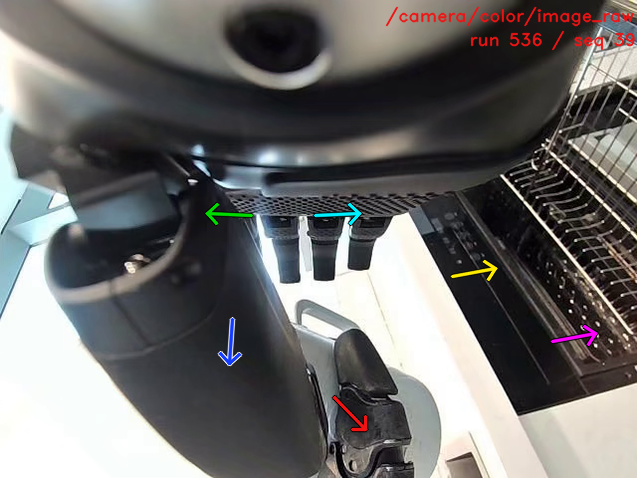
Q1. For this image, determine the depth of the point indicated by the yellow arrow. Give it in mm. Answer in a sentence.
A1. Its depth is about 425 millimetres.

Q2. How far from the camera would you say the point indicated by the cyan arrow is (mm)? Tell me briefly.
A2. About 100 millimetres from the camera.

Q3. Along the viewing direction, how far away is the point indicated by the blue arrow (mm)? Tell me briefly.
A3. Depth: 65 millimetres.

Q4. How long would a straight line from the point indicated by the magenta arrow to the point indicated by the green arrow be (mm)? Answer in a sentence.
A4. That's roughly 498 millimetres.

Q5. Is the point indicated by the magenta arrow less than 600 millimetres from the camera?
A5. Yes.

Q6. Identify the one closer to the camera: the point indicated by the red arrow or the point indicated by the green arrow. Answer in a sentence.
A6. The point indicated by the green arrow is in front.

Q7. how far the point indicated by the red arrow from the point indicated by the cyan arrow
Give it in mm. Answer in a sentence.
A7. It comes to 101 millimetres.

